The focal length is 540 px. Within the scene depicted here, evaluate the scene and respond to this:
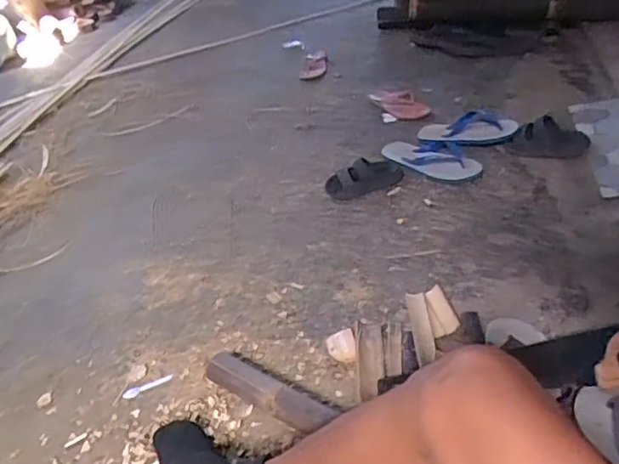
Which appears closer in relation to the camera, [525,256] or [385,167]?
[525,256]

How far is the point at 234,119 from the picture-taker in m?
1.579

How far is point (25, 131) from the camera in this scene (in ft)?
5.474

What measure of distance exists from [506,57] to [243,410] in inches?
45.45

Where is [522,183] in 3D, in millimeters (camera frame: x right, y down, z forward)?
(458, -103, 1162)

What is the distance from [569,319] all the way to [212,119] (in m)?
1.088

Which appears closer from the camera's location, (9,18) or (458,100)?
(458,100)

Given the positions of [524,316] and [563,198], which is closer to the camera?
[524,316]

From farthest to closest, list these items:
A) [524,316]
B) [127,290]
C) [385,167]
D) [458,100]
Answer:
1. [458,100]
2. [385,167]
3. [127,290]
4. [524,316]

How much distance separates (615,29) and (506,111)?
373 mm

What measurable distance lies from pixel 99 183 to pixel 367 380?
0.921 m

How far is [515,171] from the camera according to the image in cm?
117.7

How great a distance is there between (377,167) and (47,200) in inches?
33.61

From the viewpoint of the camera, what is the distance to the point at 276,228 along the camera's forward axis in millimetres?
1219

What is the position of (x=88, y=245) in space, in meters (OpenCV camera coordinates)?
(-0.510, 0.030, 1.245)

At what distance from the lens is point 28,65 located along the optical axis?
2.007m

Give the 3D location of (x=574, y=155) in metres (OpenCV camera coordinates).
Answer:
(0.570, -0.166, 1.163)

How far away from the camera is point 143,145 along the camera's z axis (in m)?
1.524

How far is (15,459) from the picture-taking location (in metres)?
0.875

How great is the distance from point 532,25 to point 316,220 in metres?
0.876

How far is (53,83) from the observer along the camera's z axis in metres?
1.983

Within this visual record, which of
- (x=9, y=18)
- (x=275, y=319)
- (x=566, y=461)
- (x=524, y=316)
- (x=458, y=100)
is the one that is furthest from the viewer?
(x=9, y=18)

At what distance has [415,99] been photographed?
149.6 cm
